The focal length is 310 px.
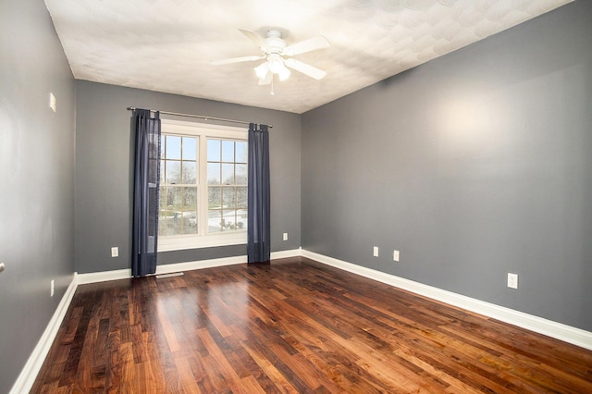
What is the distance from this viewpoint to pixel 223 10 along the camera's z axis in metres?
2.43

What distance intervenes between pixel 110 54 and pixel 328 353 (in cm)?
356

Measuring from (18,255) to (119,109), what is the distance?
9.88ft

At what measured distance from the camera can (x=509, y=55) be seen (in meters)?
2.76

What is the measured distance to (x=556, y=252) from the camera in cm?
249

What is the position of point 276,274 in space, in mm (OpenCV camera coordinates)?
(-284, 1102, 4383)

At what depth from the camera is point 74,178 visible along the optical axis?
3893 mm

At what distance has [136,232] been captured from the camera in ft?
13.7

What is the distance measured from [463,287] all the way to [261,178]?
3.28m

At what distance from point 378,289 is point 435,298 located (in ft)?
2.03

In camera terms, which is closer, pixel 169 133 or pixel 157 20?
pixel 157 20

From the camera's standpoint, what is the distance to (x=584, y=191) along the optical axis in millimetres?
2344

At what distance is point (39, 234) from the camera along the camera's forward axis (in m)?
2.17

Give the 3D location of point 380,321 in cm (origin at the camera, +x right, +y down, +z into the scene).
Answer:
(77, 113, 280)

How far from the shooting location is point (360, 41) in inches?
115

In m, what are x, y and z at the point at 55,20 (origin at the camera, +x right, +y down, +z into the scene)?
(-2.02, -1.48, 2.59)

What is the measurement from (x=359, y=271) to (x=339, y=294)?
915 millimetres

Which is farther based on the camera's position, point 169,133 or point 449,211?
point 169,133

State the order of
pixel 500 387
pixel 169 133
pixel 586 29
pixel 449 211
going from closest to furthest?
pixel 500 387, pixel 586 29, pixel 449 211, pixel 169 133

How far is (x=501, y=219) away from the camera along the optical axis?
2818mm

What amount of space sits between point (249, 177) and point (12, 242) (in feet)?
11.7

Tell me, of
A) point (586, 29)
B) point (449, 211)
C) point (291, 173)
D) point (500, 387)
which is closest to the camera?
point (500, 387)

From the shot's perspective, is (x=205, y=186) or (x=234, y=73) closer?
(x=234, y=73)
